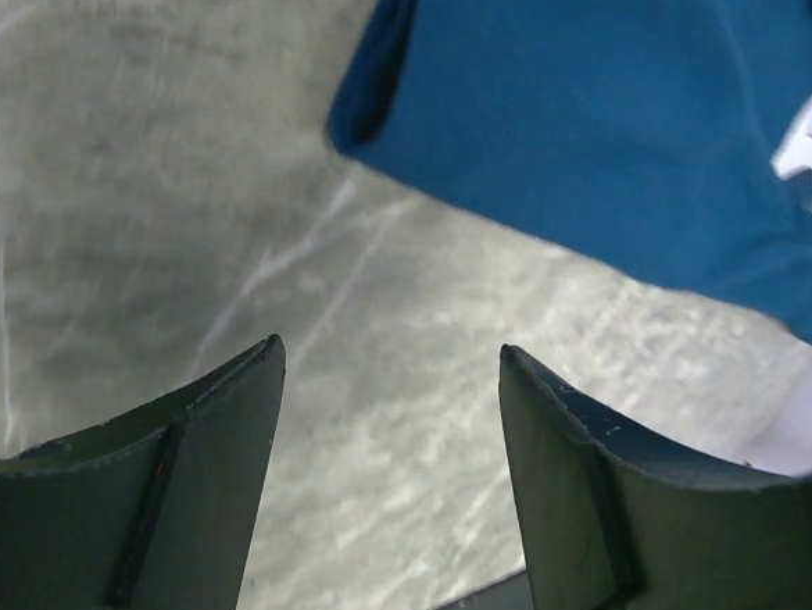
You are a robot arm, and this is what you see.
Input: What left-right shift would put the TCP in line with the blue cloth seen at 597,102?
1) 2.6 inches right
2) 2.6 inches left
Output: 1) 2.6 inches right
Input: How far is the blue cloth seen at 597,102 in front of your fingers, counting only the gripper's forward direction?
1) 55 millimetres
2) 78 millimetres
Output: 2) 78 millimetres
